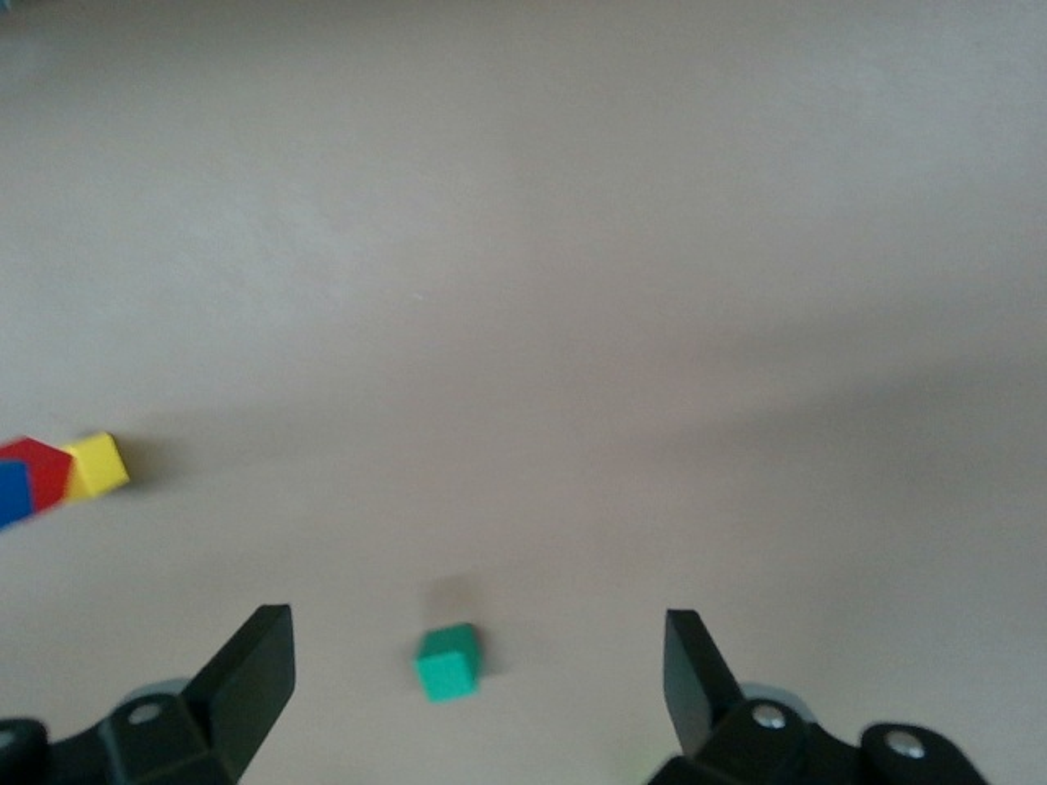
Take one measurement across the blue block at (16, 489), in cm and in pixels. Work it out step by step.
Physical size: about 4.8 cm
Edges: (16, 462), (16, 520)
Size in pixels = 520 - 462 = 58 px
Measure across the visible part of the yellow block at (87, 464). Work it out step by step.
Physical size: about 5.1 cm
Edges: (79, 442), (99, 494)
Size in pixels = sqrt((99 - 79)^2 + (494 - 442)^2) = 56 px
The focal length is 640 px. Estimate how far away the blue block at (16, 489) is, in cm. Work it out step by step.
Depth = focal length * physical size / size in pixels = 640 * 4.8 / 58 = 53.0 cm
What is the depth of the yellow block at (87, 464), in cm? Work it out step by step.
Depth = focal length * physical size / size in pixels = 640 * 5.1 / 56 = 58.3 cm
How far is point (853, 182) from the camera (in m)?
0.532
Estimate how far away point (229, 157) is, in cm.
55.0
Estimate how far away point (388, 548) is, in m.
0.624
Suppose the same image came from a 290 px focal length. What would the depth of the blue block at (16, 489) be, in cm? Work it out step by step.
Depth = focal length * physical size / size in pixels = 290 * 4.8 / 58 = 24.0 cm
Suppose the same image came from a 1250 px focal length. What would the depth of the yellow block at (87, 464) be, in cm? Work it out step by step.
Depth = focal length * physical size / size in pixels = 1250 * 5.1 / 56 = 113.8 cm
